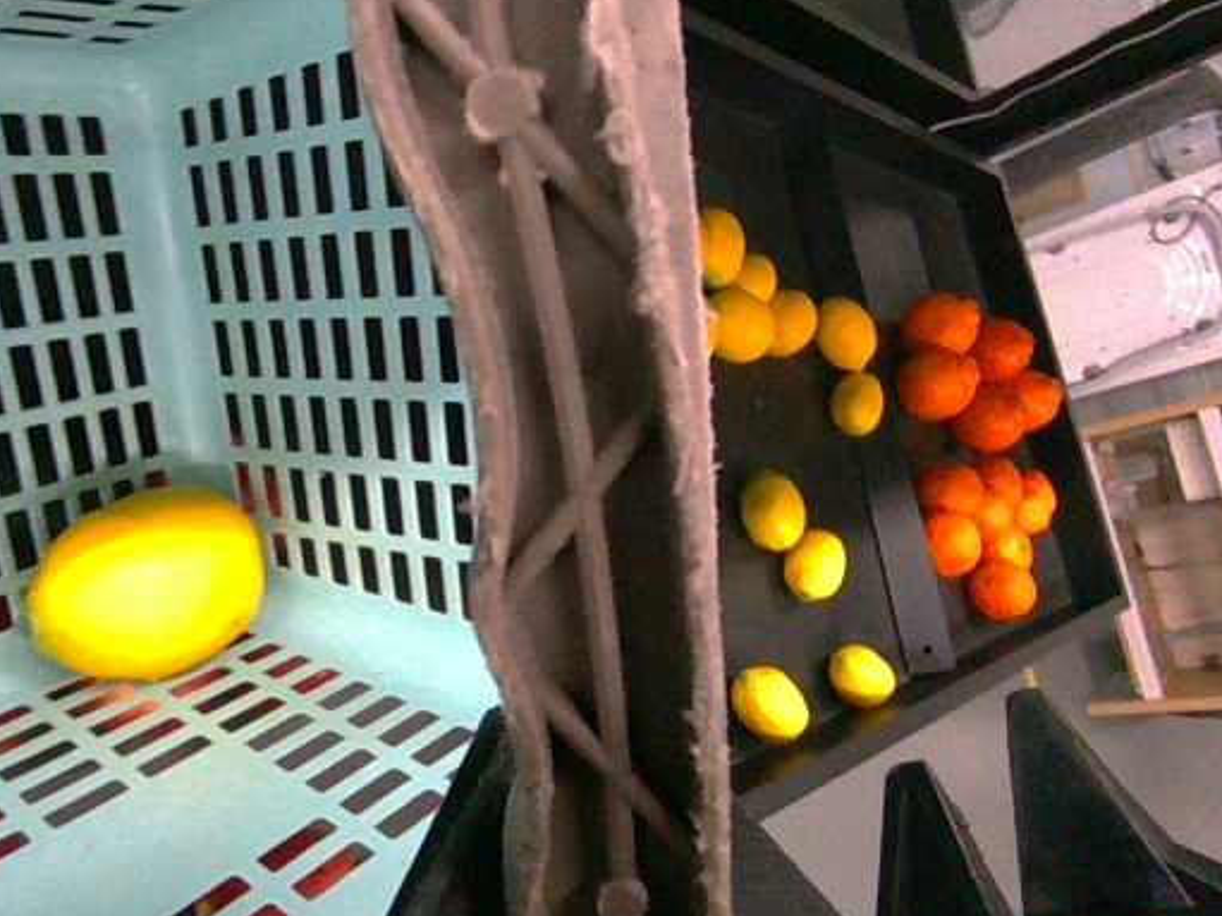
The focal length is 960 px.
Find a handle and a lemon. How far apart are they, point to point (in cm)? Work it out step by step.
Handle: pixel (539, 424), depth ≈ 6.8 cm
Lemon: pixel (147, 584), depth ≈ 30.1 cm
Difference in the image plane ≈ 11.1 cm
Depth difference = 30.1 - 6.8 = 23.3 cm
Total distance = √(difference in the image plane² + depth difference²) = √(11.1² + 23.3²) = 25.8 cm
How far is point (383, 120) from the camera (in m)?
0.06
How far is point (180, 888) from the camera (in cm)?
23.9
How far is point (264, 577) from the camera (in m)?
0.33
